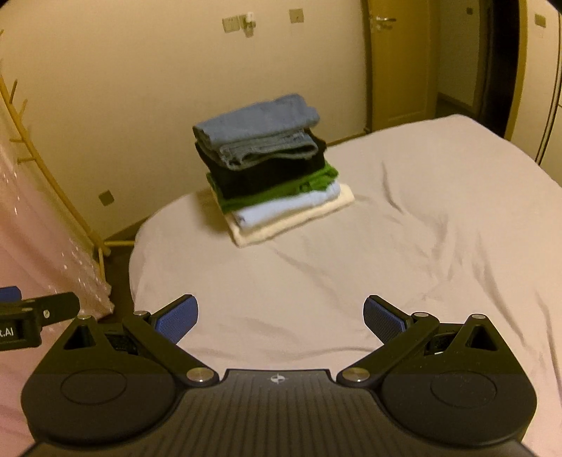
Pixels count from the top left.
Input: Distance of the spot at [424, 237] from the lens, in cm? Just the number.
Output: 54.0
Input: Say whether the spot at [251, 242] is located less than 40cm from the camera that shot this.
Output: no
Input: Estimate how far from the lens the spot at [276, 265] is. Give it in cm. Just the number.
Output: 56.7
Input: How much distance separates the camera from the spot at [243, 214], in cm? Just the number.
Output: 55.3
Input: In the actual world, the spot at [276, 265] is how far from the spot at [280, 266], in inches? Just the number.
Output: 0.3
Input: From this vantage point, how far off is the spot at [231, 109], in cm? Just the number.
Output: 144.9
